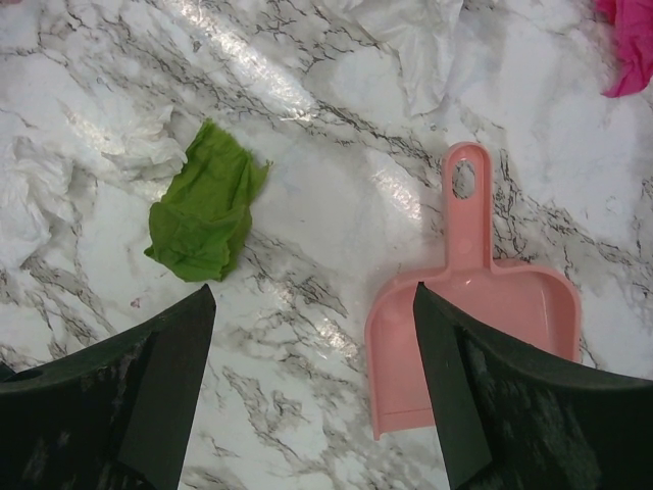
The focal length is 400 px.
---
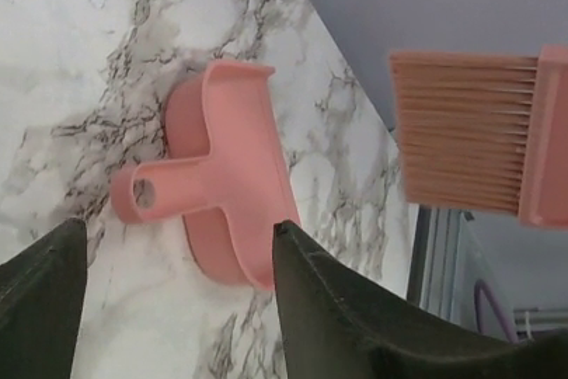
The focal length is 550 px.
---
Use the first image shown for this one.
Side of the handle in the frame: right.
